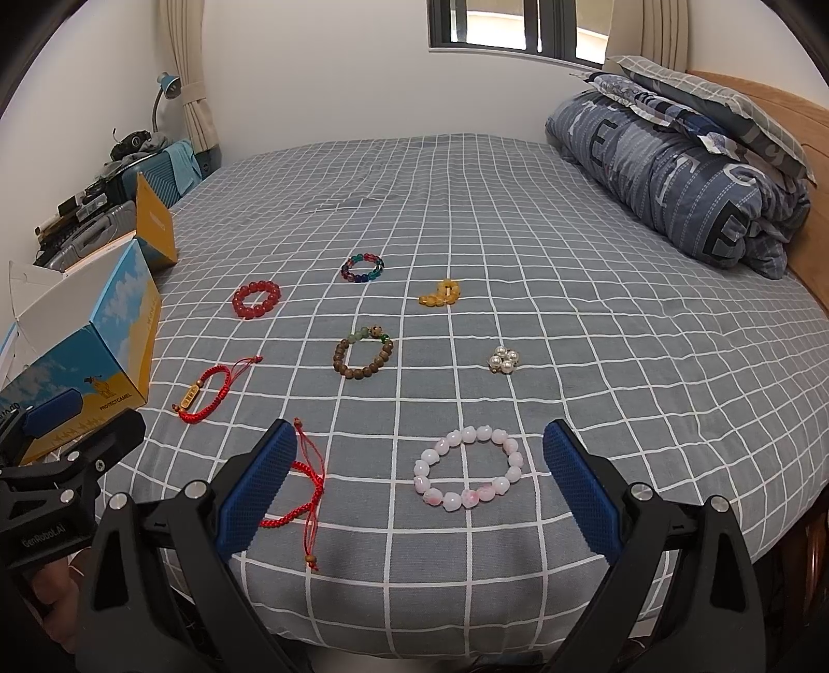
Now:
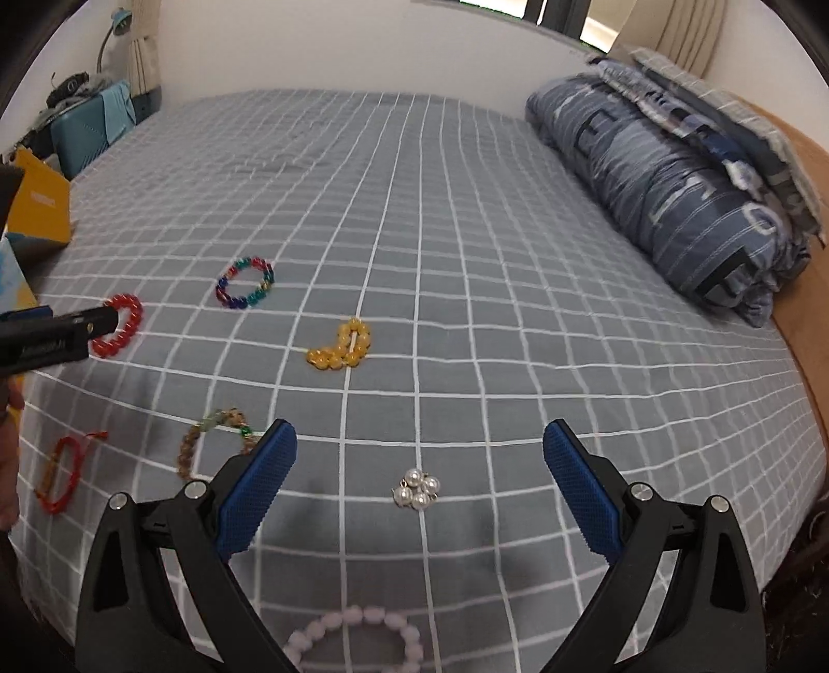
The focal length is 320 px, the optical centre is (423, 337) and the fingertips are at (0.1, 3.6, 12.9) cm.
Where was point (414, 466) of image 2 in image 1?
[500, 346]
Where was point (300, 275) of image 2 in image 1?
[402, 262]
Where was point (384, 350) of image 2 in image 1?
[470, 295]
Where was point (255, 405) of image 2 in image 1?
[389, 325]
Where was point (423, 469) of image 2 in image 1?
[506, 347]
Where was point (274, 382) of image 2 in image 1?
[400, 314]
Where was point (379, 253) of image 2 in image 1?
[453, 247]
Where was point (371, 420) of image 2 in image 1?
[469, 326]
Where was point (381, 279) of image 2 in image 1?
[459, 260]
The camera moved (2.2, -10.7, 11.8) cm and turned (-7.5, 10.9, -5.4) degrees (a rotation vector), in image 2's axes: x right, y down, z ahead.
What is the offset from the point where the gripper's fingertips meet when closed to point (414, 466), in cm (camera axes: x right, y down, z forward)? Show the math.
Same point in image 1: (500, 346)
Lens distortion: small
With the camera's turn undone = (500, 346) rotated by (7.5, -10.9, 5.4) degrees = (439, 308)
Parallax in y = 308 - 466 = -158 px
Pixels from centre = 308 - 337 = -29 px
Depth = (focal length * move down - pixels from centre * move ahead) / parallax = (320 * (-10.7) - (-29) * 11.8) / (-158) = (-3424 - (-342.2)) / (-158) = -3081.8 / (-158) = 19.5 cm
Right of the camera: about -0.6 cm
Down from the camera: about 8.4 cm
Offset = (right, down, depth) - fingertips = (-0.6, 8.4, 19.5) - (0.1, 3.6, 12.9) = (-0.7, 4.8, 6.6) cm
Would the fingertips close on that exact spot? no
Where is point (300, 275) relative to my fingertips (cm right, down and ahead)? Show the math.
Same point in image 1: (402, 262)
Lens distortion: small
With the camera's turn undone = (402, 262) rotated by (7.5, -10.9, 5.4) degrees = (347, 208)
Parallax in y = 208 - 275 = -67 px
Pixels from centre = 208 - 337 = -129 px
Depth = (focal length * move down - pixels from centre * move ahead) / parallax = (320 * (-10.7) - (-129) * 11.8) / (-67) = (-3424 - (-1522.2)) / (-67) = -1901.8 / (-67) = 28.4 cm
Right of the camera: about -11.8 cm
Down from the camera: about -5.9 cm
Offset = (right, down, depth) - fingertips = (-11.8, -5.9, 28.4) - (0.1, 3.6, 12.9) = (-11.9, -9.5, 15.5) cm
Would the fingertips close on that exact spot? no
